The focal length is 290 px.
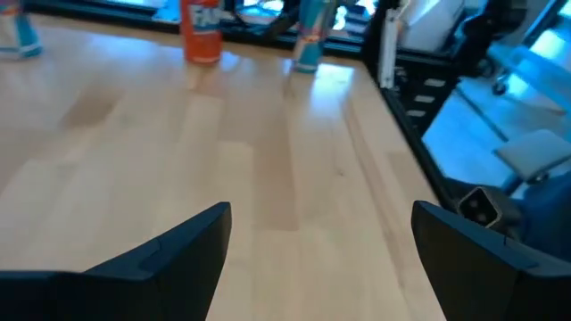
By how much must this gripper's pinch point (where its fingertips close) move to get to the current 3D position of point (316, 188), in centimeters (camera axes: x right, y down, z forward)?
(2.3, 1.1, 23.6)

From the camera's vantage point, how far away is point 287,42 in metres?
0.597

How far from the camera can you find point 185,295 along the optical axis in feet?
0.233

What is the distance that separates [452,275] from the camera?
0.259ft

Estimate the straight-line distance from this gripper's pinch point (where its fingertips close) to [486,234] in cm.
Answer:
5.4

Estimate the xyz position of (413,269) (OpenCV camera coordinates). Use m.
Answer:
(0.127, 0.108, 0.292)

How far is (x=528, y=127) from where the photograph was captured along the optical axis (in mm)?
2410

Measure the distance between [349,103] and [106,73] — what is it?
0.386 meters

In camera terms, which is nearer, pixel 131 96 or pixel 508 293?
pixel 508 293

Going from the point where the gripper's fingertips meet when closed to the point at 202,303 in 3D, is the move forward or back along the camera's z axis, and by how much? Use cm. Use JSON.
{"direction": "back", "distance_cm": 2.7}

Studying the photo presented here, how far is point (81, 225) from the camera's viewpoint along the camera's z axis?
0.261 meters

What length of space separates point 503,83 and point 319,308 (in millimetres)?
3343

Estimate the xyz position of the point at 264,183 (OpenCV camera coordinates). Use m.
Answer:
(-0.028, 0.023, 0.337)

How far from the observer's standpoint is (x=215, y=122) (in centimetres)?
39.7

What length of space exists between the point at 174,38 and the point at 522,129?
2820 mm

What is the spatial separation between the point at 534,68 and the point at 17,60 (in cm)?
310.2

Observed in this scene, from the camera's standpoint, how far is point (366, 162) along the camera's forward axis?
39.7 centimetres

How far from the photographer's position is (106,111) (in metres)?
0.373

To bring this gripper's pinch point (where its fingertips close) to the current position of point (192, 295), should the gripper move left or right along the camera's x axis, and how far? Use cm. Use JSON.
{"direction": "left", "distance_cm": 3.5}

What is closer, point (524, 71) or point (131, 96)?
point (131, 96)

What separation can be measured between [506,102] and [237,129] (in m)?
3.146

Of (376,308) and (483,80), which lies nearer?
(376,308)

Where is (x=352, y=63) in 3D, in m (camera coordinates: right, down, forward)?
(0.138, -0.214, 0.616)

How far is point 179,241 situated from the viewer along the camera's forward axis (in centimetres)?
7.3

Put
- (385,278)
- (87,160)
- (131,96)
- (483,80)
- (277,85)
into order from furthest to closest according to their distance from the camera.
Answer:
(483,80) → (277,85) → (131,96) → (87,160) → (385,278)

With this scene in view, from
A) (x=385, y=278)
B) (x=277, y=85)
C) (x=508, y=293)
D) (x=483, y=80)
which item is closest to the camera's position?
(x=508, y=293)

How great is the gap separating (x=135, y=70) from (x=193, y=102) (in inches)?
4.79
